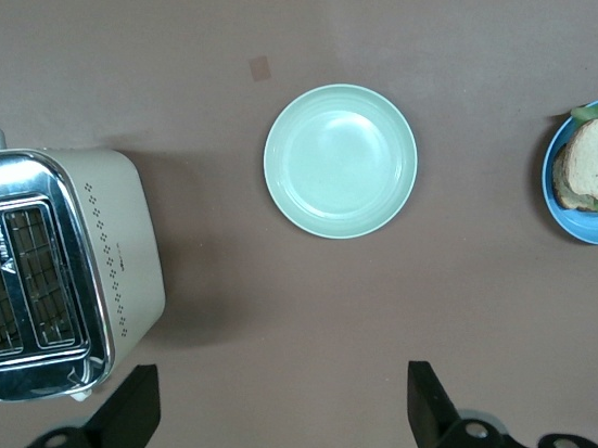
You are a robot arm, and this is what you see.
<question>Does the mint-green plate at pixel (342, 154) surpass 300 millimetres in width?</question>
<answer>Nope.</answer>
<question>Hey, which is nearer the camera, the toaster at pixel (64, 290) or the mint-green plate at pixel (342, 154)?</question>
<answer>The toaster.</answer>
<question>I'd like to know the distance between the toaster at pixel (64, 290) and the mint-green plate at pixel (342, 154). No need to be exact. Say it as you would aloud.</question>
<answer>Three hundred fifty-four millimetres.</answer>
